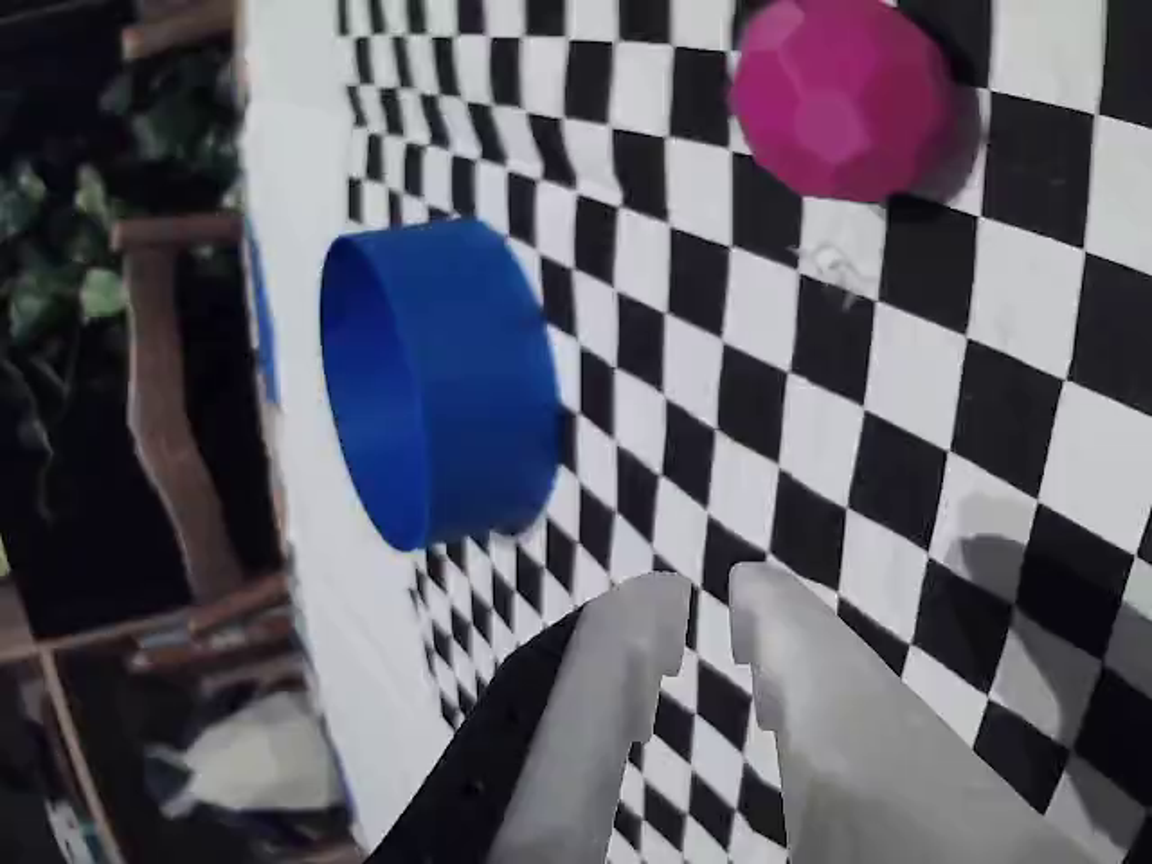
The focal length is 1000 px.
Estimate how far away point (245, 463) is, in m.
0.97
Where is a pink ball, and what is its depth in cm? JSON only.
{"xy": [841, 89], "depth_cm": 12.3}
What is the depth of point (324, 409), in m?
0.49
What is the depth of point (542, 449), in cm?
27.5
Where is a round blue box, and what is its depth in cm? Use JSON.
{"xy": [434, 333], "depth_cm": 25.3}
